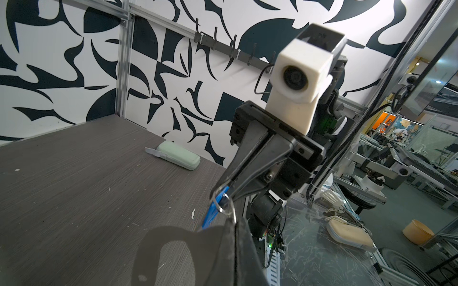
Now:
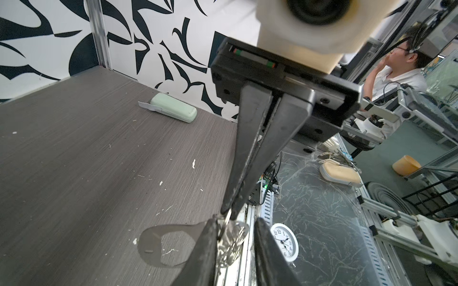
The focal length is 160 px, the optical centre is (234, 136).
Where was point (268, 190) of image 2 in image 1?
[273, 250]
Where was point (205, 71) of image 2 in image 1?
[210, 124]
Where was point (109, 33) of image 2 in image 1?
[130, 89]
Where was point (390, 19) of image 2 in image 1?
[369, 90]
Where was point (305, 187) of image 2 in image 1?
[313, 248]
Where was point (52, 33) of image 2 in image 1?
[83, 86]
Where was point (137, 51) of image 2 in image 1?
[151, 104]
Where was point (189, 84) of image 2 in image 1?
[195, 134]
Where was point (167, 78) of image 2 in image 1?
[174, 128]
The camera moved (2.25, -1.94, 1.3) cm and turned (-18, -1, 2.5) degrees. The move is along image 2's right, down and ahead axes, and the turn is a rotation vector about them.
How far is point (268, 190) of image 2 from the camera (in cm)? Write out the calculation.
Match in image 1: (273, 250)
Lens distortion: small, but non-square pixels can throw off triangulation
Depth ≈ 54.2 cm
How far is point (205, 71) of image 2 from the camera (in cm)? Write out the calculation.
Match in image 1: (210, 124)
Lens distortion: small
With the camera's turn undone = (210, 124) rotated by (18, 1, -2.5) degrees = (209, 72)
Shift in x = 209 − 205 = 4 px, too small to triangulate
Depth ≈ 69.9 cm
